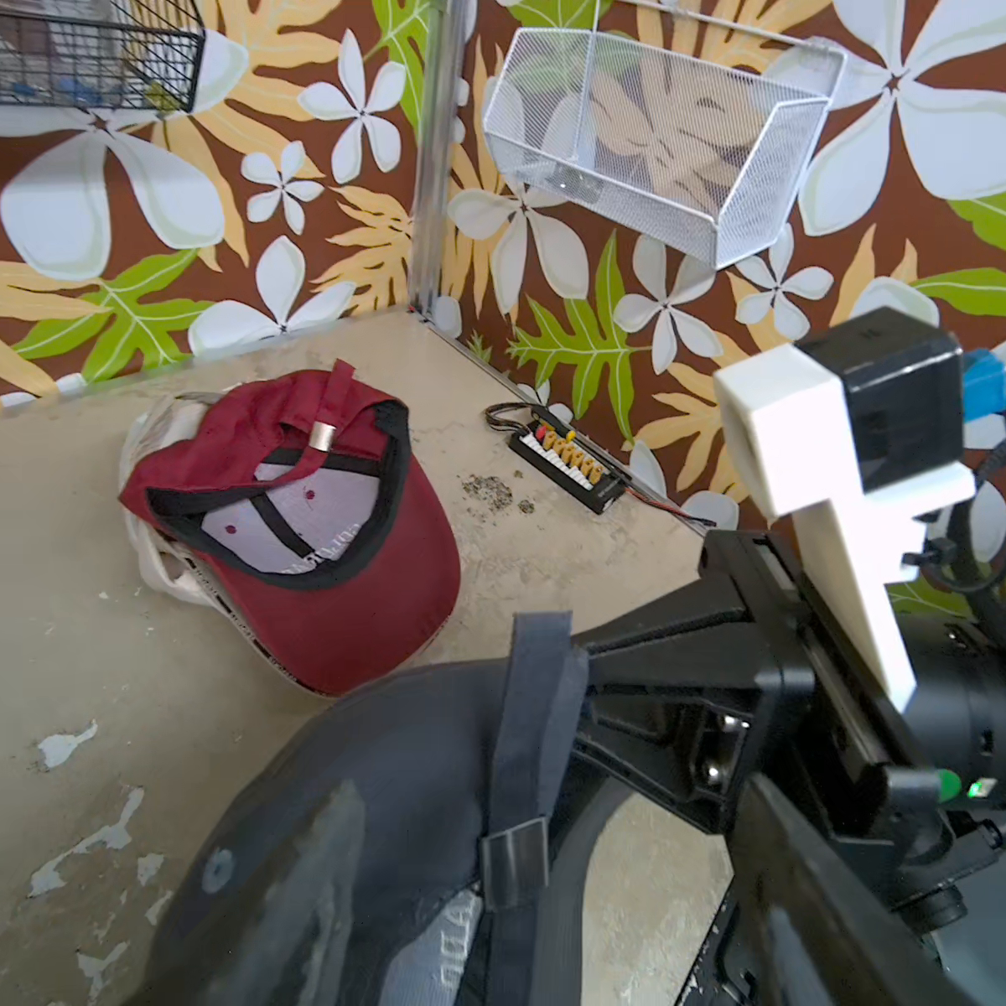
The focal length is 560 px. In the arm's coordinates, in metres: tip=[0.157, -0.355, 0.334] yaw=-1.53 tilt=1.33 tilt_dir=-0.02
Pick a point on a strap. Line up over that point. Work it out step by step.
Strap: pixel (528, 698)
Spot straight below the gripper: (470, 949)
Error right in the image ≈ 0.004 m
Error up in the image ≈ 0.043 m
Image right, in the arm's axes = (cos(yaw), sin(yaw)) = (cos(-1.53), sin(-1.53)) = (0.041, -0.999)
Image up, in the arm's axes = (-sin(yaw), cos(yaw)) = (0.999, 0.041)
Move = error right × image right + error up × image up = 0.004 × (0.041, -0.999) + 0.043 × (0.999, 0.041) = (0.043, -0.002) m
New position = tip + move = (0.157, -0.355) + (0.043, -0.002) = (0.200, -0.357) m
Distance to move = √(0.043² + (-0.002)²) = 0.043 m
Lined up already (within 0.02 m)? 0.043 ≥ 0.02, so no
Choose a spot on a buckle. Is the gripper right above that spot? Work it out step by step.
Buckle: pixel (513, 858)
Spot straight below the gripper: (470, 949)
Error right in the image ≈ 0.006 m
Error up in the image ≈ 0.015 m
Image right, in the arm's axes = (cos(yaw), sin(yaw)) = (cos(-1.53), sin(-1.53)) = (0.041, -0.999)
Image up, in the arm's axes = (-sin(yaw), cos(yaw)) = (0.999, 0.041)
Move = error right × image right + error up × image up = 0.006 × (0.041, -0.999) + 0.015 × (0.999, 0.041) = (0.015, -0.005) m
New position = tip + move = (0.157, -0.355) + (0.015, -0.005) = (0.172, -0.360) m
Distance to move = √(0.015² + (-0.005)²) = 0.016 m
Lined up (within 0.02 m)? 0.016 < 0.02, so yes
